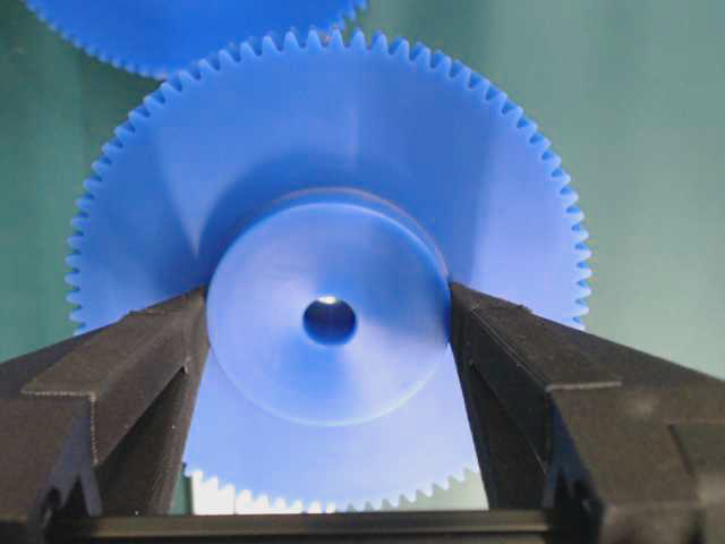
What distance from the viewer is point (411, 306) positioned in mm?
158

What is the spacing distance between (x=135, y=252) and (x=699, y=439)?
0.126 metres

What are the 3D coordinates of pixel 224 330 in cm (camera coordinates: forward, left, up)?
(15.9, 2.7, -1.4)

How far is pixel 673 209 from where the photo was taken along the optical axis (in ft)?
1.003

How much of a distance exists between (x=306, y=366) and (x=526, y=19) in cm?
19.1

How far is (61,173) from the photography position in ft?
0.999

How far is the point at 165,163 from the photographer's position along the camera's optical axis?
163 millimetres

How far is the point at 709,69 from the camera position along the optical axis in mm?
292

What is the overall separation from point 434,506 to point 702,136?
8.03 inches

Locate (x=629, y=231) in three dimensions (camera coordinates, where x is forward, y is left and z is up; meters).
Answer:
(0.308, -0.120, 0.015)

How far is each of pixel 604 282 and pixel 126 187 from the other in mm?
222

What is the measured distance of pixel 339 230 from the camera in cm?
15.2

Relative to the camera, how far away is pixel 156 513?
0.426 feet

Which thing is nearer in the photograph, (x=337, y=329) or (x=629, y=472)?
(x=629, y=472)

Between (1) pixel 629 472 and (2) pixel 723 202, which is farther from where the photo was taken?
(2) pixel 723 202

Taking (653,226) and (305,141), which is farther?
(653,226)

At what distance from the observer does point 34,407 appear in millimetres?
95
